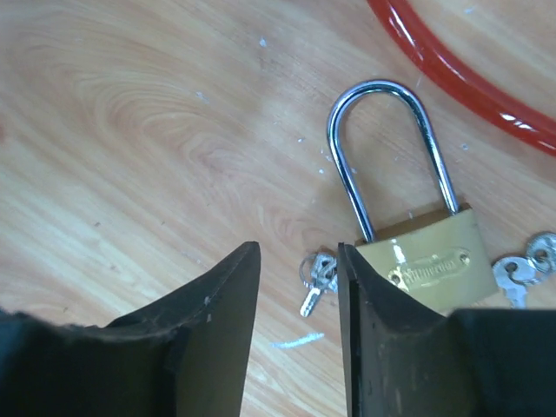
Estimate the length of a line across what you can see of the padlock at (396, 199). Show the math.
Physical size: about 4.6 cm
Edge pixels: (355, 213), (450, 182)
Size in the image = sqrt((450 - 355)^2 + (213 - 182)^2) = 100 px
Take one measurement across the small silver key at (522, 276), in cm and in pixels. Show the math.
Physical size: about 1.8 cm
Edge pixels: (503, 289), (534, 269)
Size in the image = sqrt((534 - 503)^2 + (289 - 269)^2) = 37 px
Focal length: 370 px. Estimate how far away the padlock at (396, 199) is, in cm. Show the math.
Depth = focal length * physical size / size in the image = 370 * 4.6 / 100 = 17.0 cm
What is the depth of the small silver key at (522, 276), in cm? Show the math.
Depth = focal length * physical size / size in the image = 370 * 1.8 / 37 = 18.0 cm
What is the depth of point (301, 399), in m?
0.23
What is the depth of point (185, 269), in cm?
21.4
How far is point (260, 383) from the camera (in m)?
0.23
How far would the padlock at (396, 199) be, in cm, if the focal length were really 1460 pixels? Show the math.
Depth = focal length * physical size / size in the image = 1460 * 4.6 / 100 = 67.2 cm
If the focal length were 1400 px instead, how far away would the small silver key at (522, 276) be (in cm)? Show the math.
Depth = focal length * physical size / size in the image = 1400 * 1.8 / 37 = 68.1 cm
